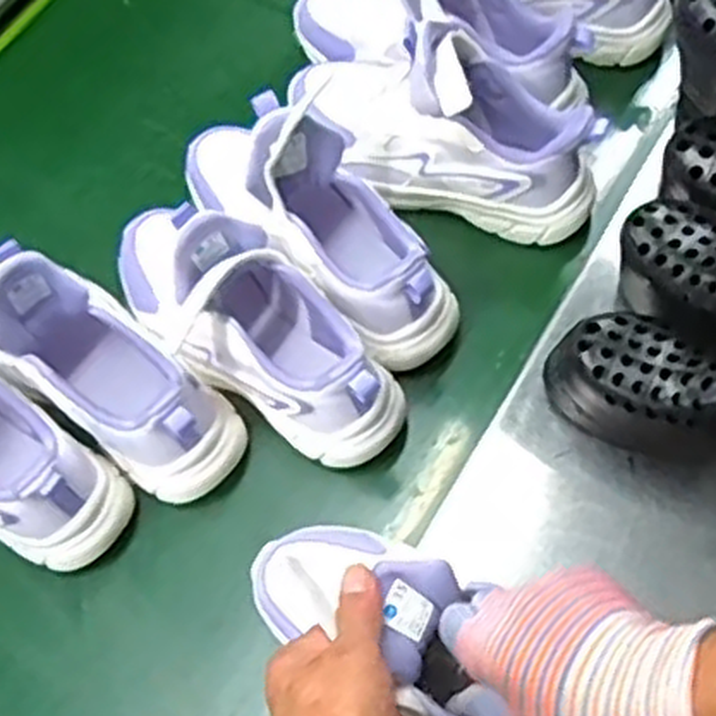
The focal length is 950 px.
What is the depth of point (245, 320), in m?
0.623
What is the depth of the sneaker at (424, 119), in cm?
73.2
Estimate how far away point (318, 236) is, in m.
0.661
